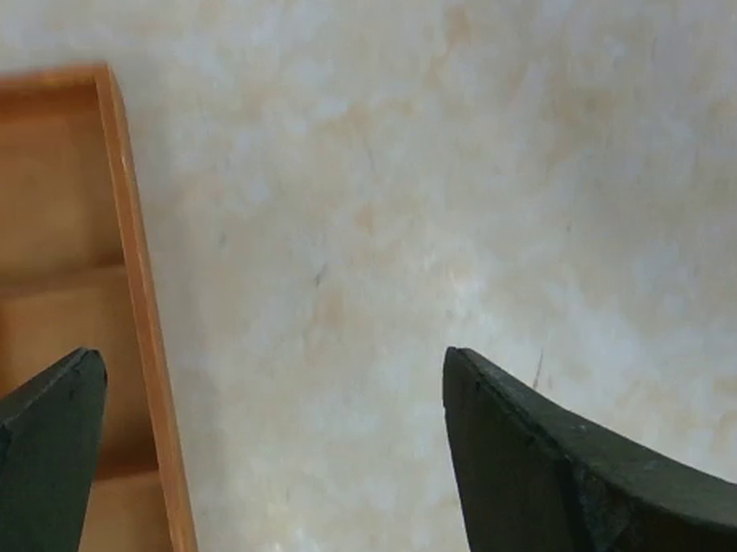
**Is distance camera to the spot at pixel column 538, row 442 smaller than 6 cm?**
No.

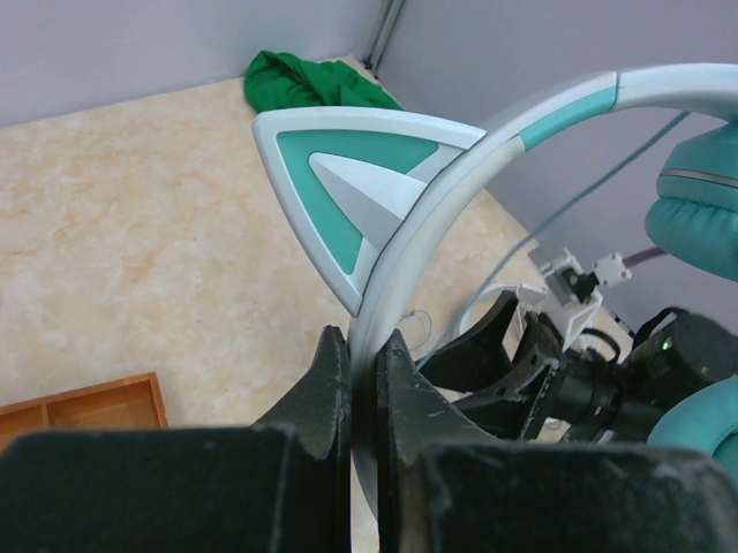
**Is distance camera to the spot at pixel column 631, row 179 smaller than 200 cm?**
Yes.

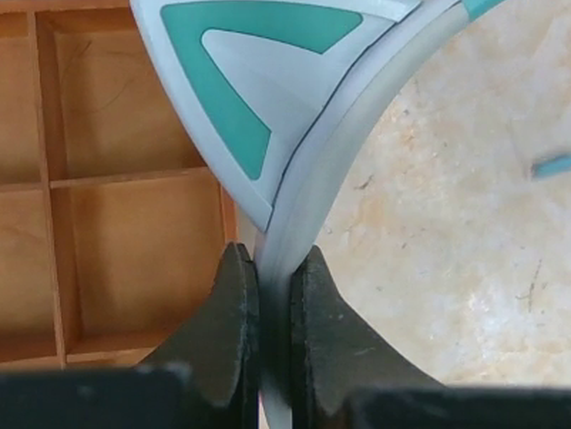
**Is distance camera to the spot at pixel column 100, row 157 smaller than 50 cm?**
Yes.

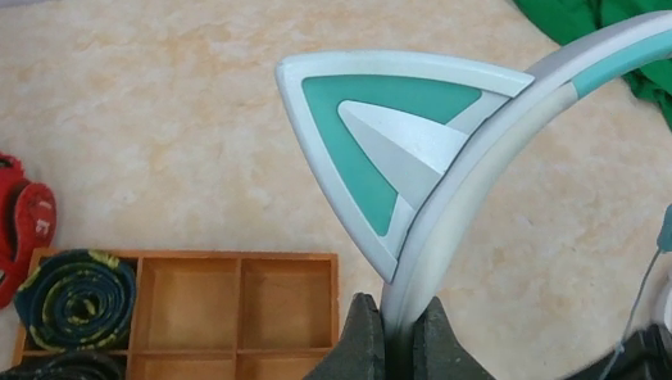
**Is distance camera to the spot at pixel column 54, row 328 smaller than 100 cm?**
Yes.

